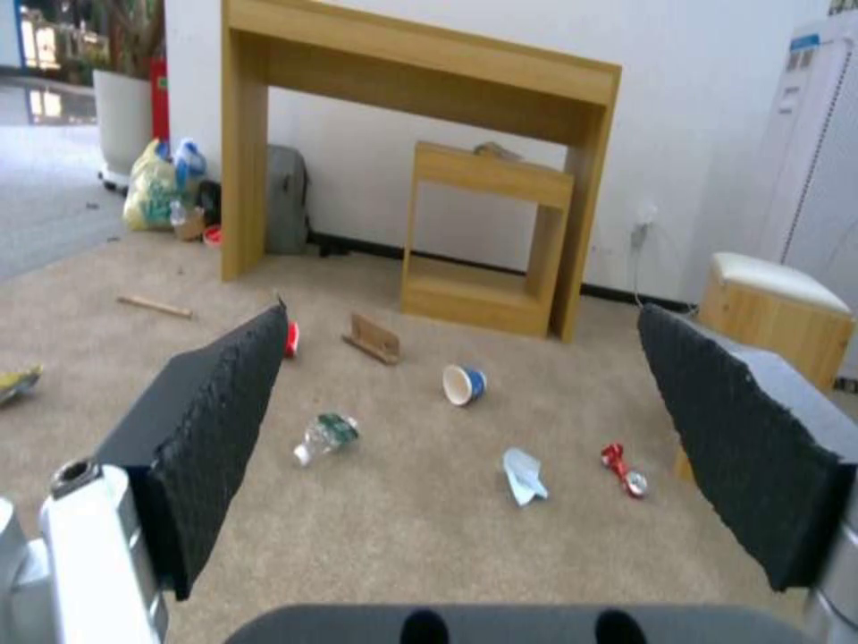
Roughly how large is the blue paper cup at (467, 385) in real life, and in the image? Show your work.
Real span ≈ 12.2 cm
Edges: (443, 385), (486, 385)
Span in the image = 486 − 443 = 43 px
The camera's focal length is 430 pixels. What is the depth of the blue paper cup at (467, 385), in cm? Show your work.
Depth = focal length × real span ÷ span in the image = 430 × 12.2 ÷ 43 = 122.0 cm
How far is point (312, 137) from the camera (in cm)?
209.9
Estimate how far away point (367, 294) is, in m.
1.75
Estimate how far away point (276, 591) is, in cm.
66.3
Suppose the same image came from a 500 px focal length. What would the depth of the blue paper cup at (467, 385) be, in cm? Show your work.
Depth = focal length × real span ÷ span in the image = 500 × 12.2 ÷ 43 = 141.9 cm
